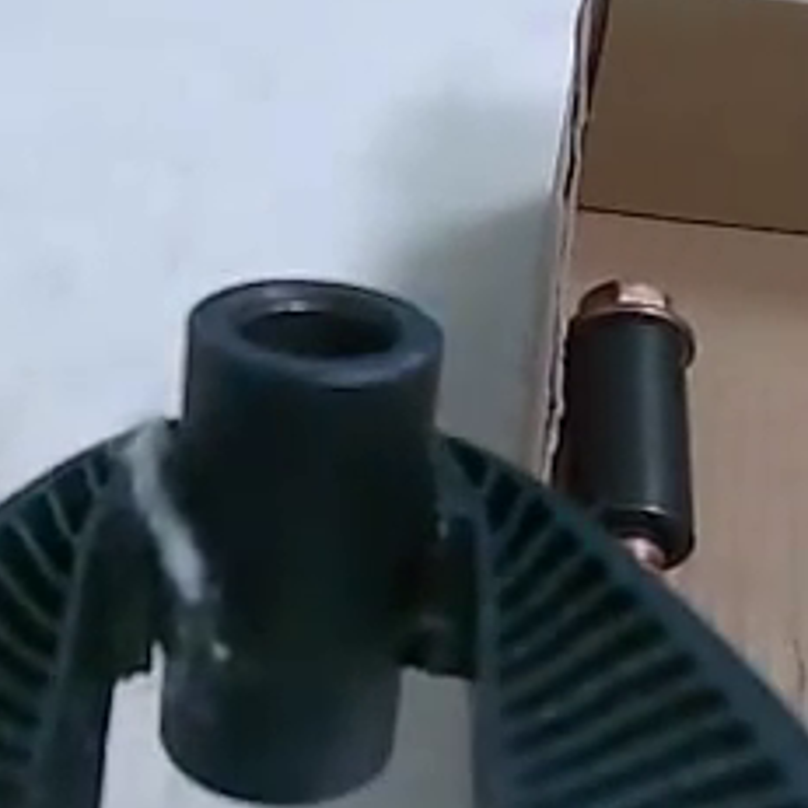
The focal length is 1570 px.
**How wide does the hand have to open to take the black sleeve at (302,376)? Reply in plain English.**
22 millimeters or so.

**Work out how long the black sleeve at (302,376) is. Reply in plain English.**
41 millimeters or so.

